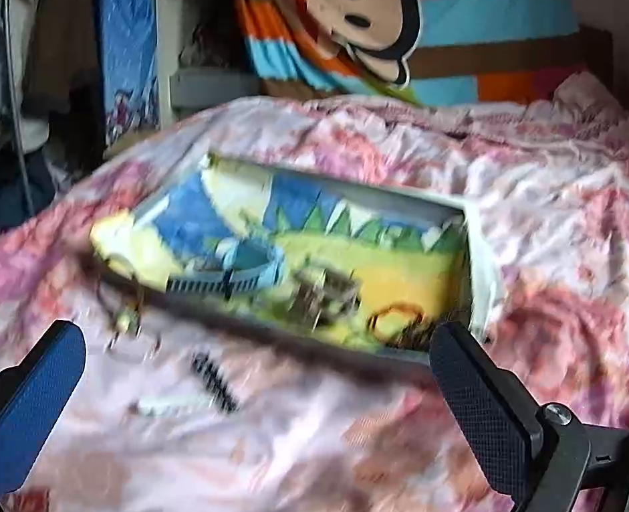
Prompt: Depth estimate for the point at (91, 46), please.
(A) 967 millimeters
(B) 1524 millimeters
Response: (A) 967 millimeters

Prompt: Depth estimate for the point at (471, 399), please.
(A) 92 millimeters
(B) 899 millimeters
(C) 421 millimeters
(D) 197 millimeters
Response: (A) 92 millimeters

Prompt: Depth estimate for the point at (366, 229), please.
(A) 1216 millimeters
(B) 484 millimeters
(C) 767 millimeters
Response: (B) 484 millimeters

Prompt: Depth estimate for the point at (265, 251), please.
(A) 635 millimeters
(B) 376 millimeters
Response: (B) 376 millimeters

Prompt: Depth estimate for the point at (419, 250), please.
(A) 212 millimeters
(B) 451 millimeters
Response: (B) 451 millimeters

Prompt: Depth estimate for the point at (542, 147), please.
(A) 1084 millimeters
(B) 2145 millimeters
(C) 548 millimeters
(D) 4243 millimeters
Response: (A) 1084 millimeters

